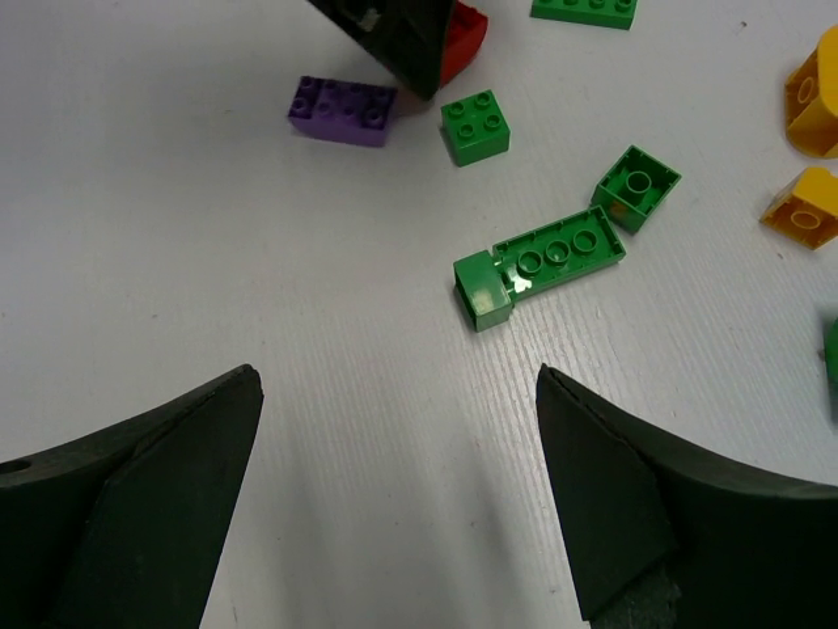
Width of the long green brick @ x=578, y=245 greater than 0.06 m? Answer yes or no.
No

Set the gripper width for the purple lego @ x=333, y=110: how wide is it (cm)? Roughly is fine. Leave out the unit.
3

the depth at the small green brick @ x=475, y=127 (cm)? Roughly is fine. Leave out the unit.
30

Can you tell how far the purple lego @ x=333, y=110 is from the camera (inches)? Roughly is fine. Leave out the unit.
12

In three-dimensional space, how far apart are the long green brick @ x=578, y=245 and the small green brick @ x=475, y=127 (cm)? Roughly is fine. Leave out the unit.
9

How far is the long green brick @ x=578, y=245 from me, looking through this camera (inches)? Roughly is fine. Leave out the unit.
11

